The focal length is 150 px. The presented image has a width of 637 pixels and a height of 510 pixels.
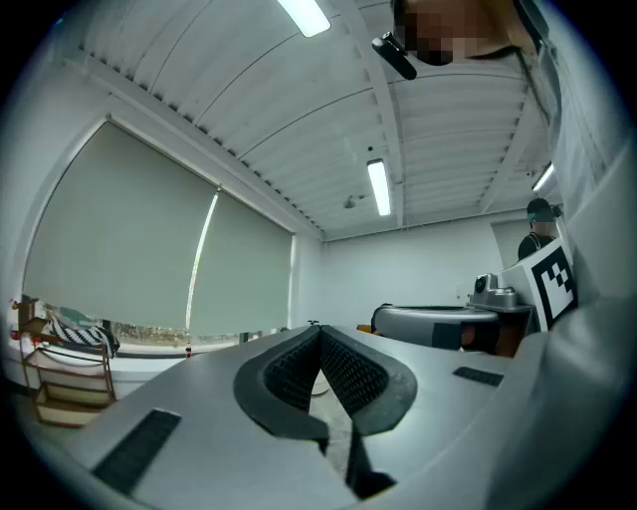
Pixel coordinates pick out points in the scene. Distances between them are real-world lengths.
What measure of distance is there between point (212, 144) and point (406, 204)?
3.537 meters

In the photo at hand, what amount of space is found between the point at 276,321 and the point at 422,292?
10.335 feet

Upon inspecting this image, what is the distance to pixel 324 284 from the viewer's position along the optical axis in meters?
3.991

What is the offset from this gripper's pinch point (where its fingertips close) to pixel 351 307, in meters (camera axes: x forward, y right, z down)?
(3.411, 0.826, 1.303)

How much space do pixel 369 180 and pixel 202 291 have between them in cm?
294.4

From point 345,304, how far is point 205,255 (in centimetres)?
314.8

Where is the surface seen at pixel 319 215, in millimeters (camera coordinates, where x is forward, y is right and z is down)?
(3405, 50, -842)

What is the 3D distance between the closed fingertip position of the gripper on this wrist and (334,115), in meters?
2.021

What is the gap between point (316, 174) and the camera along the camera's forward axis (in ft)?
7.381

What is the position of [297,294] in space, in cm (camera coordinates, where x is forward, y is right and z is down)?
(302.1, -42.8, 87.2)

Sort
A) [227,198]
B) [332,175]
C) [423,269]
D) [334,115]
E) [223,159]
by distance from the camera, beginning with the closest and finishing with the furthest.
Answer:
[334,115], [223,159], [227,198], [332,175], [423,269]

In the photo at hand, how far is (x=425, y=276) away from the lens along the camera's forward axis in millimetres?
2971

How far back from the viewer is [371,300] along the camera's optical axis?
3372mm

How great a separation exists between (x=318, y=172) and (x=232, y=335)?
283.0 centimetres

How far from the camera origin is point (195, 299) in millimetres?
1453

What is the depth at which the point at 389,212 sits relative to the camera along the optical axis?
2460 millimetres

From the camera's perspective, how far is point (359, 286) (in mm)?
3596

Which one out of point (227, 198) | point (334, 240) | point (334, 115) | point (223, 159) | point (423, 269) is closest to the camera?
point (334, 115)

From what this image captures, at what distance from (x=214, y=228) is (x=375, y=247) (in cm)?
345.1

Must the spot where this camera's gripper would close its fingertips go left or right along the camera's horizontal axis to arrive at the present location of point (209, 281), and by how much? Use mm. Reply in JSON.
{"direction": "left", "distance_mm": 1379}

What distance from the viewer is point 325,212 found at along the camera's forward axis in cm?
328.3

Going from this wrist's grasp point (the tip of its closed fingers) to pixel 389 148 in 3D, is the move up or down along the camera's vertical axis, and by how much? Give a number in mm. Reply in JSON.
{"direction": "up", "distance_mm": 1367}

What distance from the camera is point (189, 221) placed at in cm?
150.1

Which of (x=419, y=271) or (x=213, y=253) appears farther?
(x=419, y=271)

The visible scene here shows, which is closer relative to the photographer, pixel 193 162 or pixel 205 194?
pixel 193 162

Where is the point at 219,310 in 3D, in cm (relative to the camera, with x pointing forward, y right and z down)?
(169.7, -128.7, 76.3)

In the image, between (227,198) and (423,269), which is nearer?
(227,198)
